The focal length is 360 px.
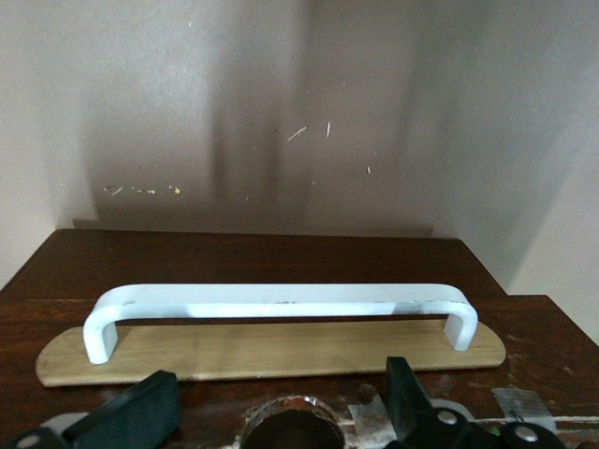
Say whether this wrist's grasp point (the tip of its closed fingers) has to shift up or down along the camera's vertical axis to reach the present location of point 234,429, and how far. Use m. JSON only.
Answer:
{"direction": "down", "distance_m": 0.022}

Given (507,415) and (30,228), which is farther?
(30,228)

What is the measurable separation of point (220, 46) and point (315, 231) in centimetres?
15.8

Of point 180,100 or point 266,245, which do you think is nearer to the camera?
point 180,100

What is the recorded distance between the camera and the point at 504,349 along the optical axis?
0.637 ft

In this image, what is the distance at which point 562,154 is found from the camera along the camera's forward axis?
300 millimetres

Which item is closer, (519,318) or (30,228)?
(519,318)

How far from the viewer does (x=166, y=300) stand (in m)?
0.153

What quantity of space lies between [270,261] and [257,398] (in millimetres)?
114

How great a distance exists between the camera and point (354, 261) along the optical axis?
0.897ft

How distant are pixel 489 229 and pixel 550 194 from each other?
59 millimetres

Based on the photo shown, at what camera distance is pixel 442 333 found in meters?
0.197

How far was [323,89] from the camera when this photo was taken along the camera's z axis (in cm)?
25.1

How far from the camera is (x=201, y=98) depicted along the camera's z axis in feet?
0.806

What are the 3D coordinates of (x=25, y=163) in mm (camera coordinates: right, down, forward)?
(-196, -46, 255)

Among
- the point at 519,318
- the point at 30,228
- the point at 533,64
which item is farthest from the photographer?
the point at 30,228

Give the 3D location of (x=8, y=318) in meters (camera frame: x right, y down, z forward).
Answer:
(-0.160, 0.049, 0.196)

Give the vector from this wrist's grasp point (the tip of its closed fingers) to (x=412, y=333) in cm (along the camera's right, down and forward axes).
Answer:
(6.9, -0.6, 3.0)

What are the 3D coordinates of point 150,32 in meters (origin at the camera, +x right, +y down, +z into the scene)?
(-0.094, -0.121, 0.222)

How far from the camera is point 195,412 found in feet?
0.507

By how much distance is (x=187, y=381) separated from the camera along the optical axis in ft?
0.541

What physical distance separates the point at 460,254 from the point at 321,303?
0.186 meters

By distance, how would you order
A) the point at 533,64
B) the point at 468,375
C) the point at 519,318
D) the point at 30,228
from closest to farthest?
the point at 468,375 → the point at 519,318 → the point at 533,64 → the point at 30,228

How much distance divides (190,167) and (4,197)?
0.456 ft

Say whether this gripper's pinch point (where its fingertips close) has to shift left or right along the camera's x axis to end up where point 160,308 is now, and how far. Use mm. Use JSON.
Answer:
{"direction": "left", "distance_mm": 49}

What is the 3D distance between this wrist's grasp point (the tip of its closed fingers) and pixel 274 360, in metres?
0.009

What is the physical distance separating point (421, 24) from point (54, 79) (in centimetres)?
24.0
